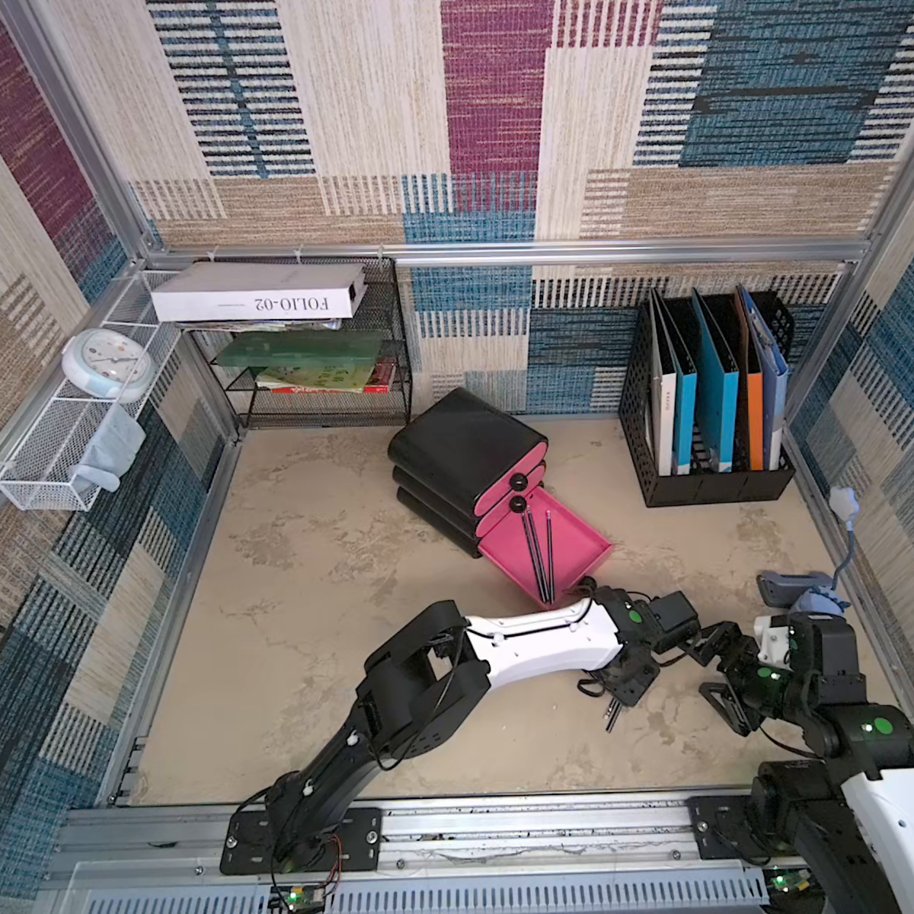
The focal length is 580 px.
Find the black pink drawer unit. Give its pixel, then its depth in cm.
(480, 489), 88.4 cm
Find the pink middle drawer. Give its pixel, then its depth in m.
(499, 510), 0.949 m
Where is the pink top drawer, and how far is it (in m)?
(518, 471), 0.924 m
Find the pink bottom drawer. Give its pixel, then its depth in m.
(578, 545), 1.019 m
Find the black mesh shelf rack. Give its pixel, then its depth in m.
(353, 371), 1.043 m
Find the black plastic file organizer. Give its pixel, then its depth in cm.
(698, 412), 92.0 cm
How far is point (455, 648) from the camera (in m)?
0.547
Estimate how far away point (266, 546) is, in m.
1.041
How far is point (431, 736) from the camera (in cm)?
51.4
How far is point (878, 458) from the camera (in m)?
0.988
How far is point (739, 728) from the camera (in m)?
0.726
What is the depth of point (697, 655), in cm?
71.3
